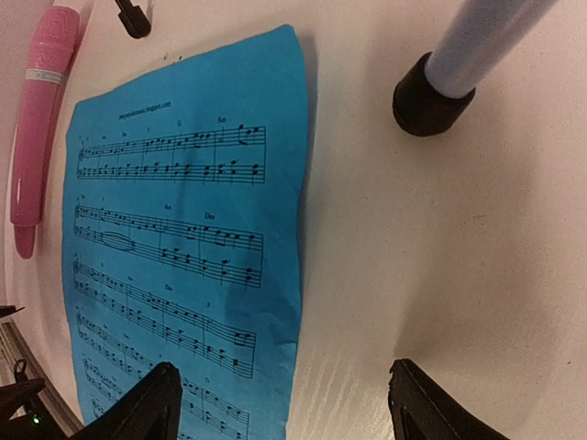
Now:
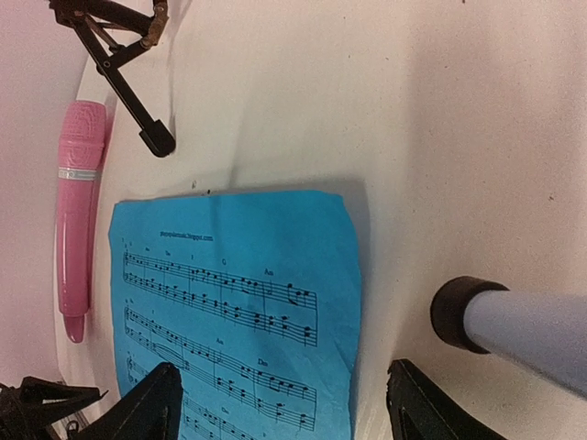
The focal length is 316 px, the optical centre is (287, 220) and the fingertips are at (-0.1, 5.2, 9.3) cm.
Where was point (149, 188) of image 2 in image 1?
[112, 79]
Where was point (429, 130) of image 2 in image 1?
out of view
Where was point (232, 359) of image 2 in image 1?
[179, 223]
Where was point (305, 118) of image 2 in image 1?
out of view
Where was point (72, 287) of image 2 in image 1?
[26, 194]
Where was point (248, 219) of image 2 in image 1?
[207, 77]
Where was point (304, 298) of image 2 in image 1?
[254, 135]
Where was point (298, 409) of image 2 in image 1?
[244, 263]
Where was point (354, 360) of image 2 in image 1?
[302, 181]
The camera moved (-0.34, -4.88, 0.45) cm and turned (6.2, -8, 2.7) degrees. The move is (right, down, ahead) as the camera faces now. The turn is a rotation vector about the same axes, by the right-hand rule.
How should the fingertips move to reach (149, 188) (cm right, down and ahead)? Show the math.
Match in image 1: (112, 79)
Lens distortion: too large to triangulate
Estimated depth ≈ 19.5 cm
Right of the camera ≈ -9.2 cm
Down from the camera ≈ -2.1 cm
From the fingertips = (right, down, depth) − fingertips = (-9.2, -2.1, 19.5) − (-0.1, 5.2, 9.3) = (-9.1, -7.3, 10.2) cm
Between the fingers? no
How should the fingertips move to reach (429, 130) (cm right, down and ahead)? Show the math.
Match in image 1: out of view, so can't triangulate
Estimated depth ≈ 9.4 cm
Right of the camera ≈ 4.7 cm
Down from the camera ≈ -3.0 cm
From the fingertips = (right, down, depth) − fingertips = (4.7, -3.0, 9.4) − (-0.1, 5.2, 9.3) = (4.8, -8.2, 0.1) cm
Between the fingers? no
